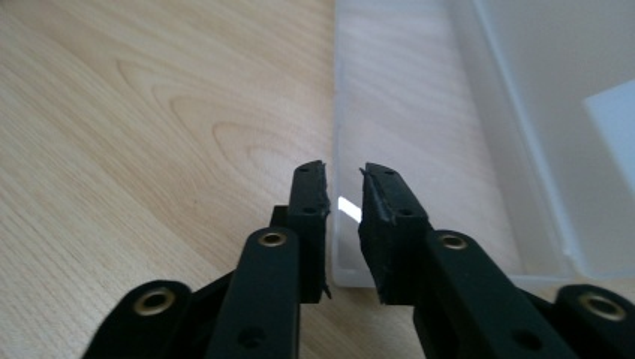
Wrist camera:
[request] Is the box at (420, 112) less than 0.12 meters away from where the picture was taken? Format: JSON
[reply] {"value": false}
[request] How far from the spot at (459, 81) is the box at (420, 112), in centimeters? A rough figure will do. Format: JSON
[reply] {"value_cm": 3}
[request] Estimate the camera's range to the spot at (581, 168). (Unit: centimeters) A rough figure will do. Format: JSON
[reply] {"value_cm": 14}
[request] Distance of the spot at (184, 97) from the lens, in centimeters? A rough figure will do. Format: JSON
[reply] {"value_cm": 16}
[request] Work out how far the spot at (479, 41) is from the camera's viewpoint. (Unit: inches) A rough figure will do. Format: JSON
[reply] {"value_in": 7}
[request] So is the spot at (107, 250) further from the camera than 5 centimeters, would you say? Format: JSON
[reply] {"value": true}
